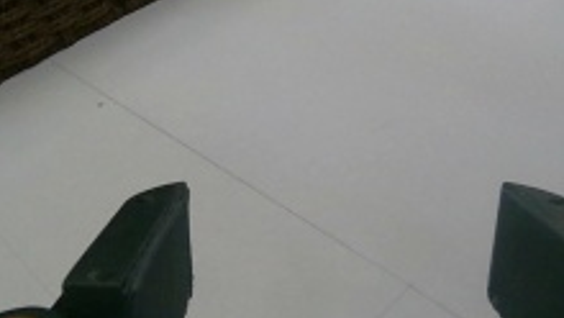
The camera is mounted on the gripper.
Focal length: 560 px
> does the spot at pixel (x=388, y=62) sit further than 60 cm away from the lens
nope
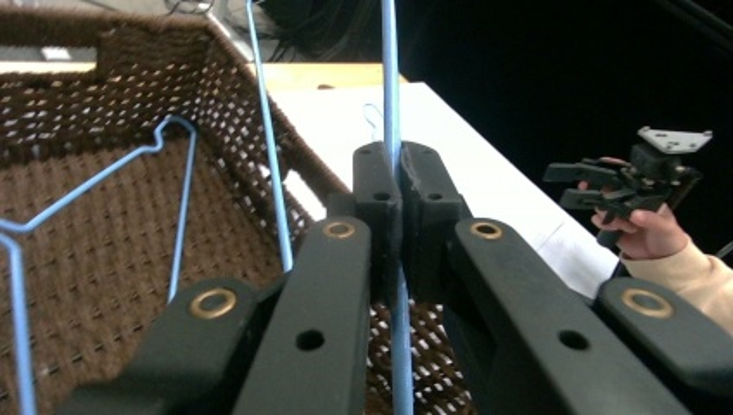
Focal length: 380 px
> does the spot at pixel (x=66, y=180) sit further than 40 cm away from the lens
nope
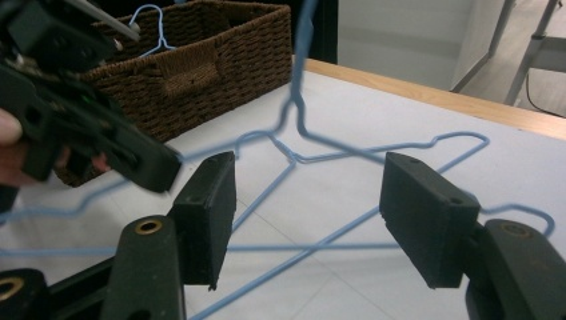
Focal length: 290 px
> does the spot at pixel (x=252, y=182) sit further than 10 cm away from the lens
yep
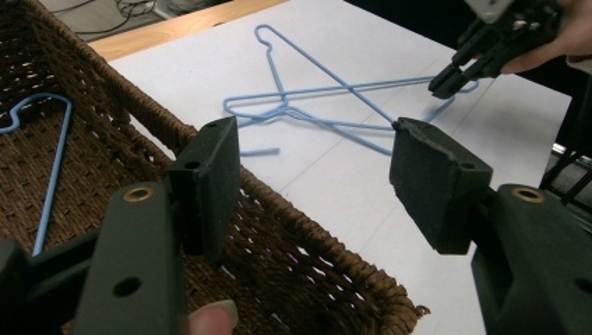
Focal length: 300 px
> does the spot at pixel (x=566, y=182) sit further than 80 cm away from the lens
yep
